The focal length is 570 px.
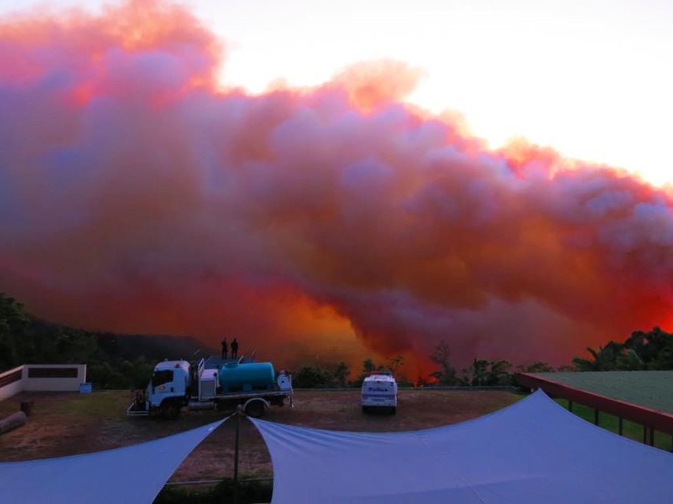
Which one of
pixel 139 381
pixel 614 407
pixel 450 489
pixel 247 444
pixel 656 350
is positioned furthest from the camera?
pixel 656 350

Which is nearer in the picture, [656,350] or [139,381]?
[139,381]

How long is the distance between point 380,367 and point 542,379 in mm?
25209

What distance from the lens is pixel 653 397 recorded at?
13.9 m

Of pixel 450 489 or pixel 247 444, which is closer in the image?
pixel 450 489

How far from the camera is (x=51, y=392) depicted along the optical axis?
2977 cm

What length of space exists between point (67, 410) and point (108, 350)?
1255 inches

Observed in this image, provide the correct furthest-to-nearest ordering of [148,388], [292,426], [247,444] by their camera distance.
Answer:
1. [148,388]
2. [247,444]
3. [292,426]

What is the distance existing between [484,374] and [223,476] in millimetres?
23560

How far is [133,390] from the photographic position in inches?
1088

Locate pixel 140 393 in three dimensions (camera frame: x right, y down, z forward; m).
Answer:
(-8.70, 6.30, 25.30)

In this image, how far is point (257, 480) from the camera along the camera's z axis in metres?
14.0

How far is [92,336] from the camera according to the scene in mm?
41500

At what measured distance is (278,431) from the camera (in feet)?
32.9

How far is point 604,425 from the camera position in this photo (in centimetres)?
1691

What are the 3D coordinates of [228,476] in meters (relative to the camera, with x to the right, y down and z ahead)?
(-2.95, 6.13, 15.49)

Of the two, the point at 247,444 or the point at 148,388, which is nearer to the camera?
the point at 247,444

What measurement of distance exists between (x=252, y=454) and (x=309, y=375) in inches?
620

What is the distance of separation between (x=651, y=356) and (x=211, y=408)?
110 ft

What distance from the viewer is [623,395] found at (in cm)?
1428

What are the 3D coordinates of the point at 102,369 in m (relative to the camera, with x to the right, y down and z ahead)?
(-15.05, 7.60, 36.62)

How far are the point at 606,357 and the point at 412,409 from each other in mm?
16645

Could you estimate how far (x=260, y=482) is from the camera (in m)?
14.0
